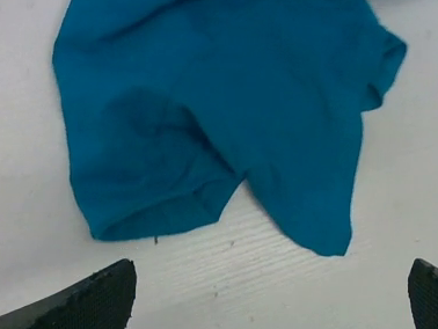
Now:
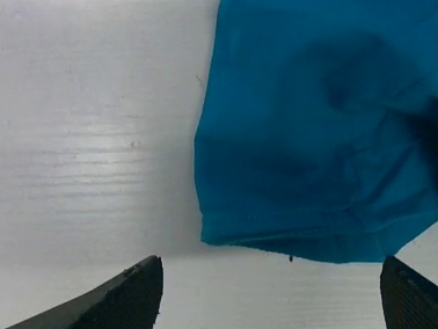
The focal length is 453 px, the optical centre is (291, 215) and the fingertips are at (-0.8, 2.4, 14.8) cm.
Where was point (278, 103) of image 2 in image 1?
[109, 141]
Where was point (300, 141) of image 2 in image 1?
[129, 159]
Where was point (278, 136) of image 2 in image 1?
[115, 159]
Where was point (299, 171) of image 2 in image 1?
[137, 178]
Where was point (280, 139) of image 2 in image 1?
[118, 161]
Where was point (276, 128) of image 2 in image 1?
[112, 155]
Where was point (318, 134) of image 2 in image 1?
[137, 152]
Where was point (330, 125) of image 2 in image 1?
[143, 145]
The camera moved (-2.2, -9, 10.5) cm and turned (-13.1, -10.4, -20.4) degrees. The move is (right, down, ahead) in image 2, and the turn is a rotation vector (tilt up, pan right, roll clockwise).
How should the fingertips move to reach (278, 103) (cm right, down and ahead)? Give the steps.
In image 1: (109, 141)
Lens distortion: small
Without the rotation = (109, 141) rotated by (13.1, 10.4, 20.4) degrees = (243, -11)
Disparity in y = -11 - 103 = -114 px
Pixels from centre = -11 - 215 = -226 px
Depth = (focal length * move down - pixels from centre * move ahead) / disparity = (453 * (-9) - (-226) * 10.5) / (-114) = (-4077 - (-2373)) / (-114) = -1704 / (-114) = 14.9 cm
Right of the camera = (x - centre x) * depth / focal length = (278 - 291) * 14.9 / 453 = -0.4 cm
Down from the camera = (y - centre y) * depth / focal length = (103 - 215) * 14.9 / 453 = -3.7 cm
Offset = (right, down, depth) - fingertips = (-0.4, -3.7, 14.9) - (-0.8, 2.4, 14.8) = (0.4, -6.1, 0.1) cm
Between the fingers? no
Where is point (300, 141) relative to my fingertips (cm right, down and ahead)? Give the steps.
In image 1: (129, 159)
Lens distortion: small
Without the rotation = (129, 159) rotated by (13.1, 10.4, 20.4) degrees = (256, 14)
Disparity in y = 14 - 141 = -127 px
Pixels from centre = 14 - 215 = -201 px
Depth = (focal length * move down - pixels from centre * move ahead) / disparity = (453 * (-9) - (-201) * 10.5) / (-127) = (-4077 - (-2110.5)) / (-127) = -1966.5 / (-127) = 15.5 cm
Right of the camera = (x - centre x) * depth / focal length = (300 - 291) * 15.5 / 453 = 0.3 cm
Down from the camera = (y - centre y) * depth / focal length = (141 - 215) * 15.5 / 453 = -2.5 cm
Offset = (right, down, depth) - fingertips = (0.3, -2.5, 15.5) - (-0.8, 2.4, 14.8) = (1.1, -4.9, 0.7) cm
Between the fingers? no
